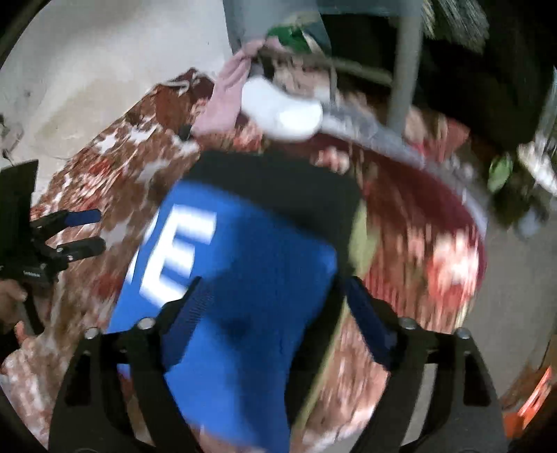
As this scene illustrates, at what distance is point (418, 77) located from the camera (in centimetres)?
33.7

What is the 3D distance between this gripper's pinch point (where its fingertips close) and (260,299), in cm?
6.6

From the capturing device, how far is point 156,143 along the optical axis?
1.901 feet

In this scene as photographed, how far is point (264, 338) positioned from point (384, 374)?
19.9 centimetres

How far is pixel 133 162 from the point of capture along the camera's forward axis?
0.544 m

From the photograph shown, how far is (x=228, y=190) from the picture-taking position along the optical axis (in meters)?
0.248

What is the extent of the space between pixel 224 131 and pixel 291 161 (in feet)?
1.477

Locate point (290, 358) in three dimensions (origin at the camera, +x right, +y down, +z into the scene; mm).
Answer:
(11, 119, 167)

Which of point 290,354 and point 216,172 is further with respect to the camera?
point 216,172

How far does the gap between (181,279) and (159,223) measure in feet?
0.302

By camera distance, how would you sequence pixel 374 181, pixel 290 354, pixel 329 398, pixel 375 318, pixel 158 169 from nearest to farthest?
pixel 375 318, pixel 290 354, pixel 329 398, pixel 374 181, pixel 158 169

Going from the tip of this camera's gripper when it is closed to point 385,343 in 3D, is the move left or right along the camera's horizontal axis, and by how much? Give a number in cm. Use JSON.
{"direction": "right", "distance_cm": 3.7}

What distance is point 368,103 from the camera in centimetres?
47.8

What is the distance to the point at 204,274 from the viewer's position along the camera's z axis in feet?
0.667

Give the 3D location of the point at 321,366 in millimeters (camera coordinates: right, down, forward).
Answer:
(44, 143, 181)

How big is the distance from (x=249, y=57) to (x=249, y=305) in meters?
0.854

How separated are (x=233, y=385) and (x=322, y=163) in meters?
0.420

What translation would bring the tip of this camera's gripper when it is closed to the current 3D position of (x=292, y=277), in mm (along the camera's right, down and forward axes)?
(12, 11, 62)

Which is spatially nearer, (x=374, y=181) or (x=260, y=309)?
(x=260, y=309)

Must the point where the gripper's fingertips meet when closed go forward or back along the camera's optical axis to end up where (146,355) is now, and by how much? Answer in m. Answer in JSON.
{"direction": "back", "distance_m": 0.079}

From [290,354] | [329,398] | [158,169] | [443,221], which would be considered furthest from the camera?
[158,169]

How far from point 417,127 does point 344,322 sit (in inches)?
21.29

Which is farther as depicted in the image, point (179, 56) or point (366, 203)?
point (179, 56)

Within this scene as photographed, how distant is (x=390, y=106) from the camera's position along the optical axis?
389 millimetres

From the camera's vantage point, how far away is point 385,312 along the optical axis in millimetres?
75

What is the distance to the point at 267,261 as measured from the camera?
0.658 feet

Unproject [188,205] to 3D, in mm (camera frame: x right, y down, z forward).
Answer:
(-110, -25, 248)
